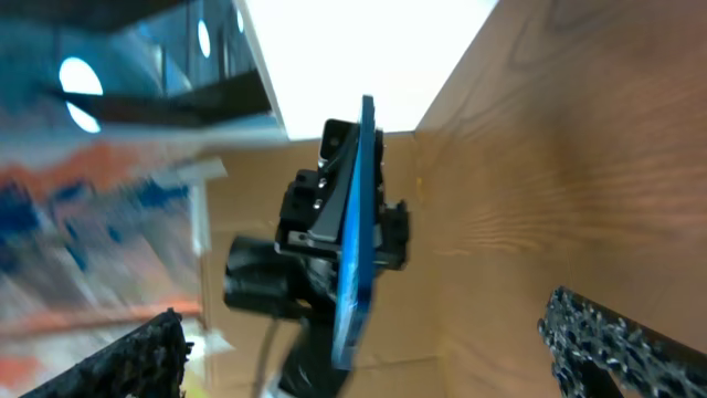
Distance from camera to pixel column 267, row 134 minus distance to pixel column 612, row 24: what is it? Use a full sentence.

The camera's distance to pixel column 267, row 134 is greater than its distance to pixel column 612, row 24 by 646 millimetres.

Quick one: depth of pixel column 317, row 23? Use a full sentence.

From the viewpoint of this photo, pixel column 317, row 23 is 518 millimetres away.

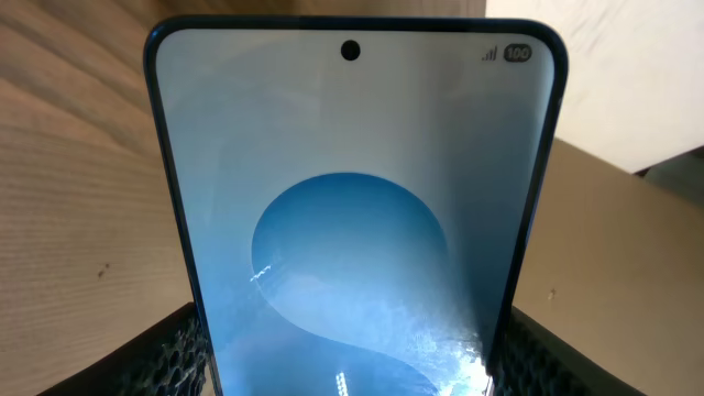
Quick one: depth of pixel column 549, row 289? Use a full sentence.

From the viewpoint of this photo, pixel column 549, row 289 is 754 millimetres away.

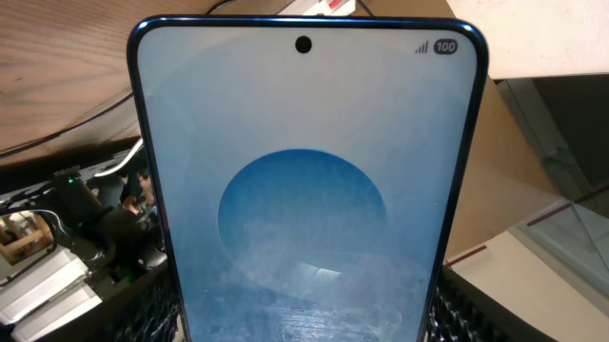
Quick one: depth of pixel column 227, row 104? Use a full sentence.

From the viewpoint of this photo, pixel column 227, row 104 is 75 millimetres away.

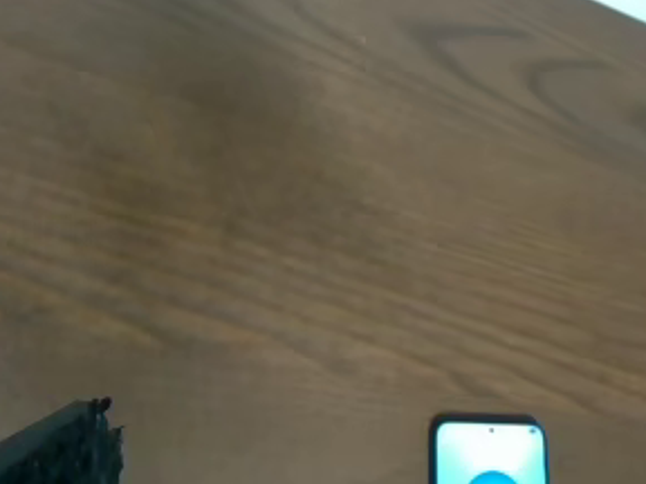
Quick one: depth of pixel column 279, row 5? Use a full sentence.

From the viewpoint of this photo, pixel column 279, row 5 is 478 millimetres away.

